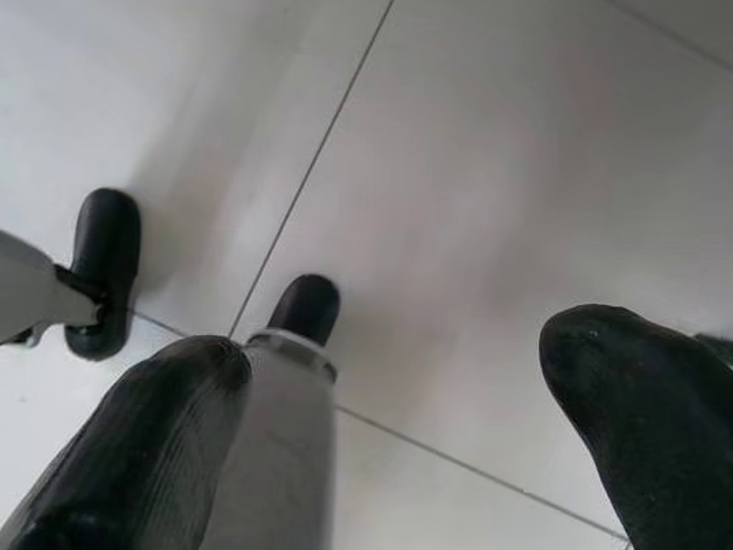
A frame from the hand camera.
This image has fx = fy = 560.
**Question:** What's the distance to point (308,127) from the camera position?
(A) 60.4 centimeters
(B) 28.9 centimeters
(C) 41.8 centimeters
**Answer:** A

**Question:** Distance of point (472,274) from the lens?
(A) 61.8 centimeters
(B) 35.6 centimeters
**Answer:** A

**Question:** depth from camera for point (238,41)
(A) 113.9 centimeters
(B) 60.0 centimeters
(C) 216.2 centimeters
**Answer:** B

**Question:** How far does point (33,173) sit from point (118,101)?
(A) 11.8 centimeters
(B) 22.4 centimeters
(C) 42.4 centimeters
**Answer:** A

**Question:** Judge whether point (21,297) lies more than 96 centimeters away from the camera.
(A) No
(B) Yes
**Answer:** A

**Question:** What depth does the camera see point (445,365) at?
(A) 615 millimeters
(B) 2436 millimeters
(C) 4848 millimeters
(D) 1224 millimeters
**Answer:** A

